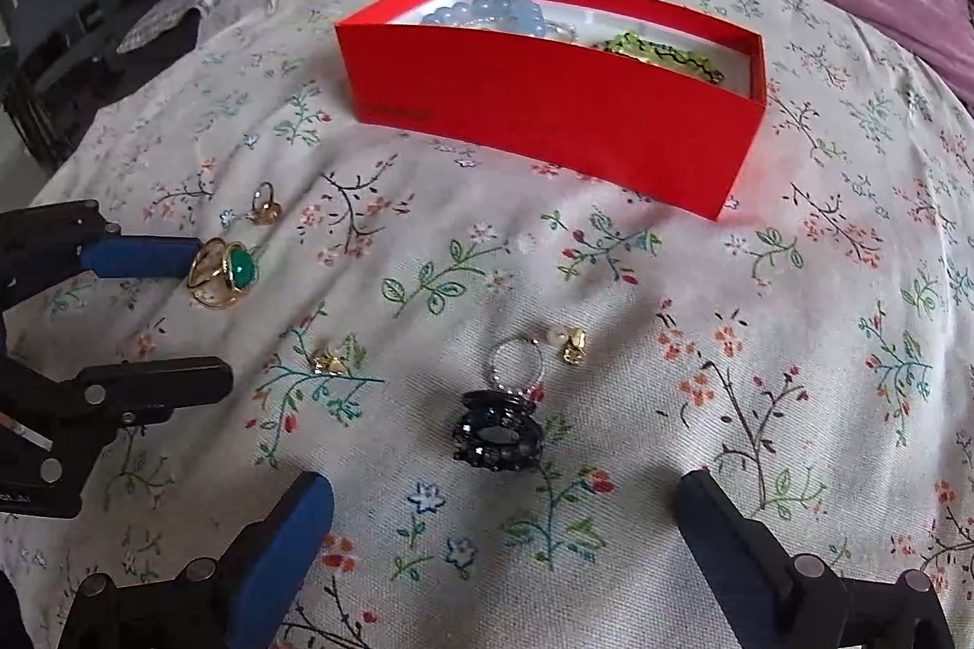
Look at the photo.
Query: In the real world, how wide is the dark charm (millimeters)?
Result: 23 mm.
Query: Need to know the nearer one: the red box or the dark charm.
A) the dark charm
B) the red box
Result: A) the dark charm
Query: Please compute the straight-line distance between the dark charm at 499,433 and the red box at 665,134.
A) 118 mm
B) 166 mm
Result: A) 118 mm
